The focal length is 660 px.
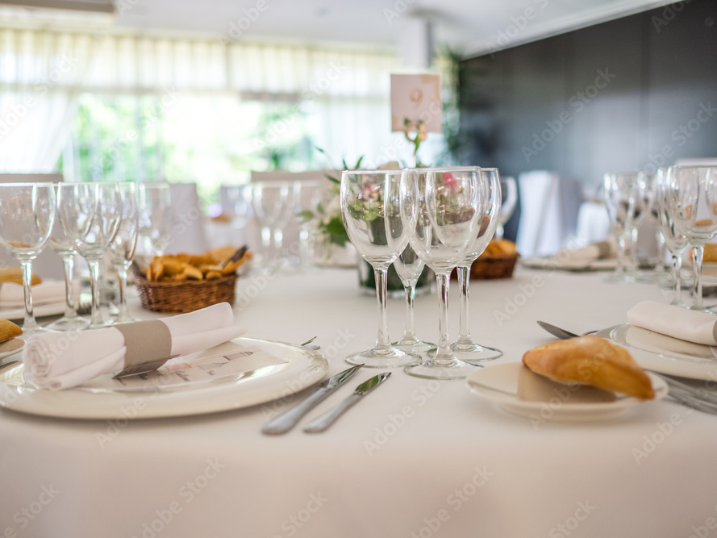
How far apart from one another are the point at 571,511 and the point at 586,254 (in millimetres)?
1295

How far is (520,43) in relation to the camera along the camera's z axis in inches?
318

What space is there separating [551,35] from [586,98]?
0.99 m

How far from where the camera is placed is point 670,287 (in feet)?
4.50

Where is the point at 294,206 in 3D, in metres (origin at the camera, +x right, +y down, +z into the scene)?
(-0.18, -0.17, 1.86)

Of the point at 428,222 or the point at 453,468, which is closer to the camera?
the point at 453,468

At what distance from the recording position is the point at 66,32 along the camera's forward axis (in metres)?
7.59

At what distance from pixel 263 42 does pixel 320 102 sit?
3.57 feet

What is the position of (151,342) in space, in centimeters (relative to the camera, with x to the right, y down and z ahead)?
(-23, 8, 73)

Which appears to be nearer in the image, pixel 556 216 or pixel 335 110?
pixel 556 216

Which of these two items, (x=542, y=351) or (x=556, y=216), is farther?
(x=556, y=216)

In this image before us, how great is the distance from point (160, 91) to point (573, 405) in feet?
27.4

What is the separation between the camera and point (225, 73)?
8510mm

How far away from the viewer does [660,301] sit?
124 centimetres

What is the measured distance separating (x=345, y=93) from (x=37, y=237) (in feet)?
28.0

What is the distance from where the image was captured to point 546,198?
4.18 metres

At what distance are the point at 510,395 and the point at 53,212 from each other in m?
0.79

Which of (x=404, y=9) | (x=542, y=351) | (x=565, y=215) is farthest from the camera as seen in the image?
(x=404, y=9)

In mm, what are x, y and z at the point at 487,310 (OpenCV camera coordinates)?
(226, 73, 1165)

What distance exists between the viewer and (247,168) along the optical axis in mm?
8858

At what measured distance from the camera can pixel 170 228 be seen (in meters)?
1.65

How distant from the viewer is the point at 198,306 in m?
1.22

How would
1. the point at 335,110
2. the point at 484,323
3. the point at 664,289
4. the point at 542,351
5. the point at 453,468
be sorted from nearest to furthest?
1. the point at 453,468
2. the point at 542,351
3. the point at 484,323
4. the point at 664,289
5. the point at 335,110
